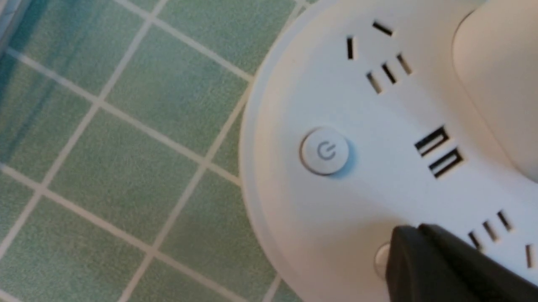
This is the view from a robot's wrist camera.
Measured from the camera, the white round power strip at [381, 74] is 12.8cm away.
